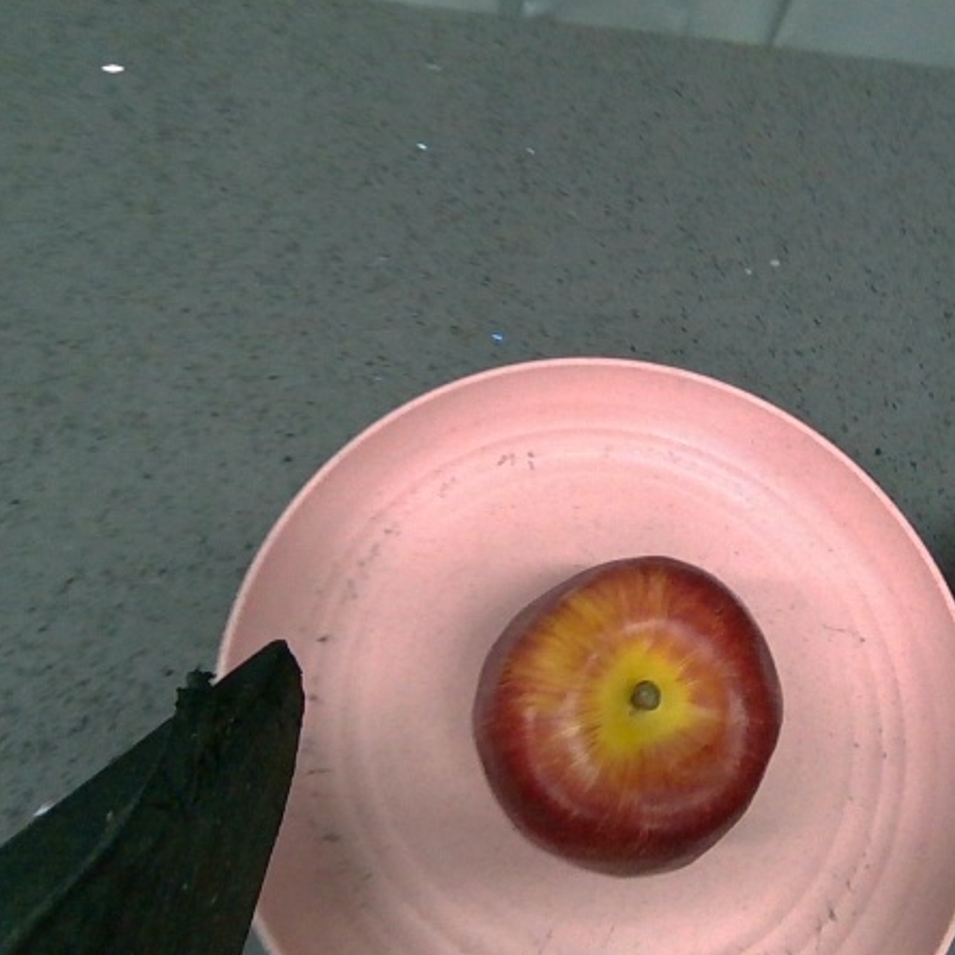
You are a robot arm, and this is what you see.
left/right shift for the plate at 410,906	5.4 centimeters left
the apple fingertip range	10.0 centimeters
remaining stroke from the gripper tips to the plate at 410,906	7.4 centimeters
